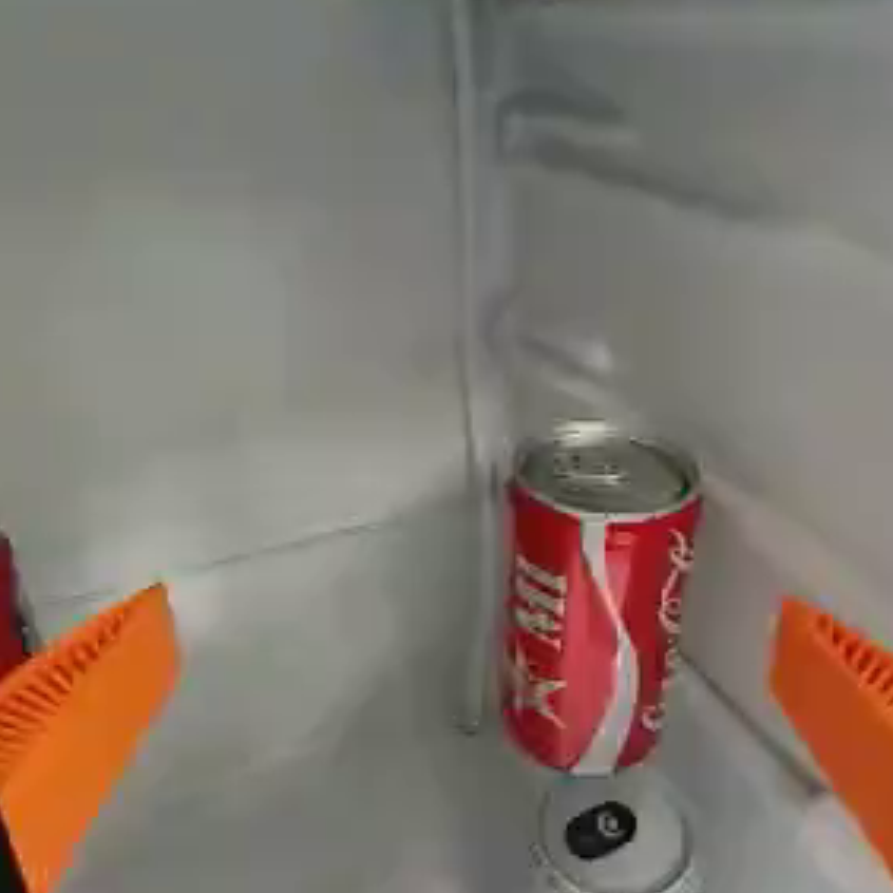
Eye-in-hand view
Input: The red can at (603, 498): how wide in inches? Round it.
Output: around 2 inches
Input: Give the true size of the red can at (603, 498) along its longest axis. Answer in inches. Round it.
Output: around 4 inches
